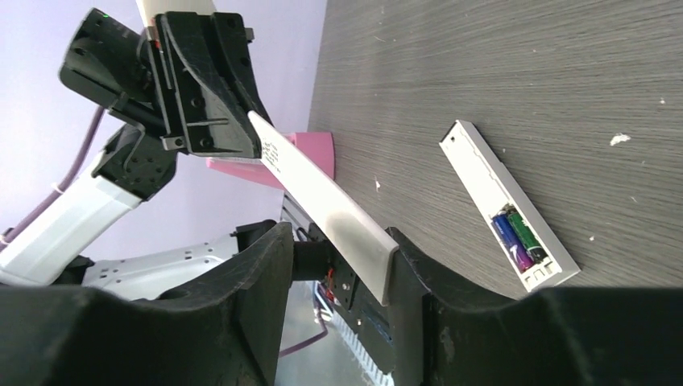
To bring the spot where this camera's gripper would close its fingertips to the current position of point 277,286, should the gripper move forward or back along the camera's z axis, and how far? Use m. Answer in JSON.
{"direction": "back", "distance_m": 0.031}

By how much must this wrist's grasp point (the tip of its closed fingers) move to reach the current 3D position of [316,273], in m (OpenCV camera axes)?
(-0.037, 0.103, 0.381)

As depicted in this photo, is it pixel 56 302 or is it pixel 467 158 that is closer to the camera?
pixel 56 302

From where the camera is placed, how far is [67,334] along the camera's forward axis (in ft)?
0.109

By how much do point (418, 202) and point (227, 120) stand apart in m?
0.226

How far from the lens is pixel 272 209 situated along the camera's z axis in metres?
0.839

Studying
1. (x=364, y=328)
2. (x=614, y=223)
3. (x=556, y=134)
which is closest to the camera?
(x=614, y=223)

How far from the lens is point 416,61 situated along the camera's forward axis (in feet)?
1.323

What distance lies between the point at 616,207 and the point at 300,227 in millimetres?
575

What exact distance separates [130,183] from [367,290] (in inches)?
11.96

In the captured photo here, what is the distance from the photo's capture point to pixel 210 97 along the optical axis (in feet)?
0.792

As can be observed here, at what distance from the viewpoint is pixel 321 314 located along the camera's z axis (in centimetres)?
57.9

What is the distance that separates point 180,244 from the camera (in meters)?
0.776

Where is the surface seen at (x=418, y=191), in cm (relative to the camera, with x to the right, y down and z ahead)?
(8.2, -0.3, 38.1)

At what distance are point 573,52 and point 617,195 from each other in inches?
4.06

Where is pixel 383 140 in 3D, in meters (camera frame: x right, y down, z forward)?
(0.052, -0.070, 0.454)

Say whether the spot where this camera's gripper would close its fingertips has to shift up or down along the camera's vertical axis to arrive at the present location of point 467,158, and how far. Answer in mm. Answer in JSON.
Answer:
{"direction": "up", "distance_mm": 46}

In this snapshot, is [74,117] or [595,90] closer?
[595,90]

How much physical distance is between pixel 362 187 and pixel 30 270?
399mm

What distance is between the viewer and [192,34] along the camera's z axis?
240 millimetres

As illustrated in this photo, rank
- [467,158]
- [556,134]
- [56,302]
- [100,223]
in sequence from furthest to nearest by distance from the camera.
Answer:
1. [100,223]
2. [467,158]
3. [556,134]
4. [56,302]

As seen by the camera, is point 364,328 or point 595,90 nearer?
point 595,90

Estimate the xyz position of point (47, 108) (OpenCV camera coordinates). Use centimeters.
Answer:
(-52.5, -15.1, 61.0)

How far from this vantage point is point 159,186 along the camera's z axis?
0.363 m

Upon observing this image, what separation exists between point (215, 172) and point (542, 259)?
0.683m

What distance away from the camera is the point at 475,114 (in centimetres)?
31.4

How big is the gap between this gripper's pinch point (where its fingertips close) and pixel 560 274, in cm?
16.0
